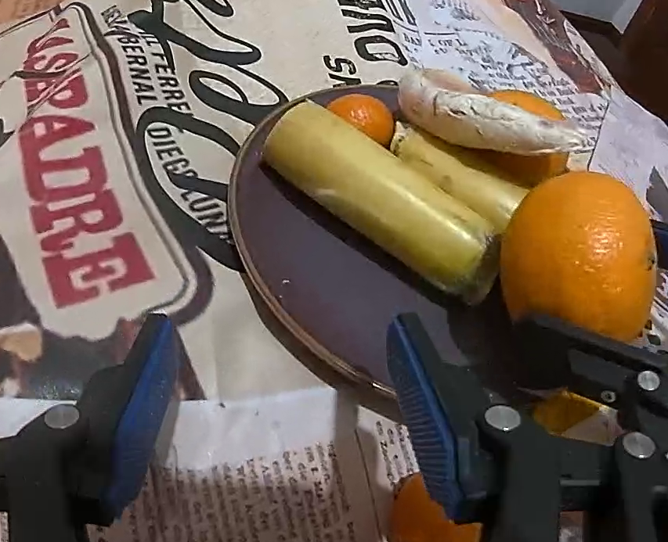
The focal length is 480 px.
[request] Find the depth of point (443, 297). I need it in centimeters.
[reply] roughly 20 cm
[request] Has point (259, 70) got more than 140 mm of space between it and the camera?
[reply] yes
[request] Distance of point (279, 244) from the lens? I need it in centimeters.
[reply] roughly 19 cm
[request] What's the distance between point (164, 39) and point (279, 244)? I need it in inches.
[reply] roughly 6 in
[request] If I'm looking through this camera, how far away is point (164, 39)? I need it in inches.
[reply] roughly 10 in
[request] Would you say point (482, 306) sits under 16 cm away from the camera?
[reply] no
